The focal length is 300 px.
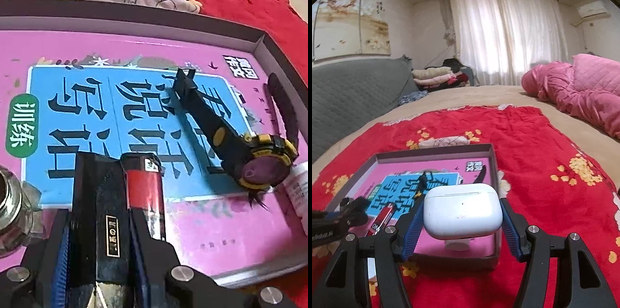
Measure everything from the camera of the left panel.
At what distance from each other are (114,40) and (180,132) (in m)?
0.105

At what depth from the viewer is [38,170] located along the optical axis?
0.508 ft

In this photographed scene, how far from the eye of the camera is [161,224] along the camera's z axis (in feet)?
0.491

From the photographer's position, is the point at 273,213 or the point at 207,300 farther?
the point at 273,213

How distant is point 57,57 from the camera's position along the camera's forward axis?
0.691 ft

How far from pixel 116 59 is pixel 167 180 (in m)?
0.111

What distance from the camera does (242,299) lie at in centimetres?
7.6

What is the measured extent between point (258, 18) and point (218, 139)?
0.284 metres

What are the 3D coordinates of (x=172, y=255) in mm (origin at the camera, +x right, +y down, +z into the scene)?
(7, 33, 92)

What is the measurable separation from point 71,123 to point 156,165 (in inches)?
2.38

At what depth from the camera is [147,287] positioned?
0.255 feet

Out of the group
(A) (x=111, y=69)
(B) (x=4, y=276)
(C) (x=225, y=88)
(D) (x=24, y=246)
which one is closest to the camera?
(B) (x=4, y=276)

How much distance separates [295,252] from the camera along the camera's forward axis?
0.572ft

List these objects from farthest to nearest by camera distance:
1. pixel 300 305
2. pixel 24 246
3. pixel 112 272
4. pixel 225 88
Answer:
pixel 225 88, pixel 300 305, pixel 24 246, pixel 112 272

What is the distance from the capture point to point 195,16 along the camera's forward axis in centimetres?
25.7

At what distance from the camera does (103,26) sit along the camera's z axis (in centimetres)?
23.9

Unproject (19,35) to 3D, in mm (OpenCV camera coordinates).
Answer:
(-110, -100, 213)

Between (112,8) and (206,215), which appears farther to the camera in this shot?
(112,8)

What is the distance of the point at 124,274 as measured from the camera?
0.307ft

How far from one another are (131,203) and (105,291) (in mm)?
67

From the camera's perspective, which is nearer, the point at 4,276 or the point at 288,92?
the point at 4,276

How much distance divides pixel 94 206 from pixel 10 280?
1.72 inches

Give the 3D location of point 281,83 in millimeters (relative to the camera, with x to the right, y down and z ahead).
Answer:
(128, -67, 265)
